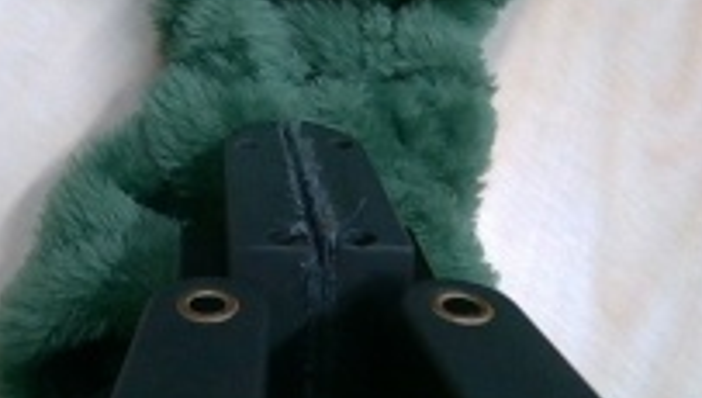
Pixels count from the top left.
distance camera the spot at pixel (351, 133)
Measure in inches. That's 4.1in.
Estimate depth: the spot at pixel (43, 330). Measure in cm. Roughly 7.8cm.
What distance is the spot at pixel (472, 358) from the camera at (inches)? Its depth is about 2.6in.
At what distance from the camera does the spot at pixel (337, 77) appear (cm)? Maybe 10.9cm.
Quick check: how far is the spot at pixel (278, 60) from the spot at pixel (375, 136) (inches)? About 0.7in apart.
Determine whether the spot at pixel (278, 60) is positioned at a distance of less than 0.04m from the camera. No.
